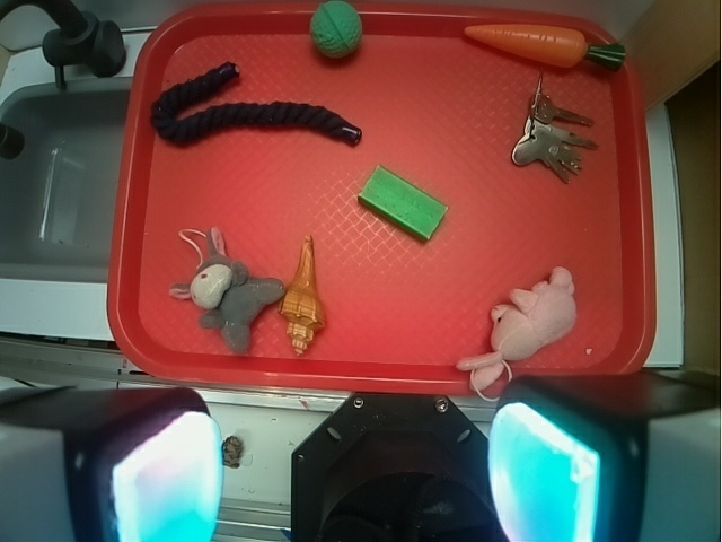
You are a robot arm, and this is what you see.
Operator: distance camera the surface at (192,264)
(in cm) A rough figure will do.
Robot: 29 cm
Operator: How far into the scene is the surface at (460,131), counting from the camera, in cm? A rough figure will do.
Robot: 29 cm
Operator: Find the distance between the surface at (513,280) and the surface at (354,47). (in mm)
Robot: 221 mm
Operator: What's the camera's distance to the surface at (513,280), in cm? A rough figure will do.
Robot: 28 cm
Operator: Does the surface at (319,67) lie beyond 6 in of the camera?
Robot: yes
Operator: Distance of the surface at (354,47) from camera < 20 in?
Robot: yes
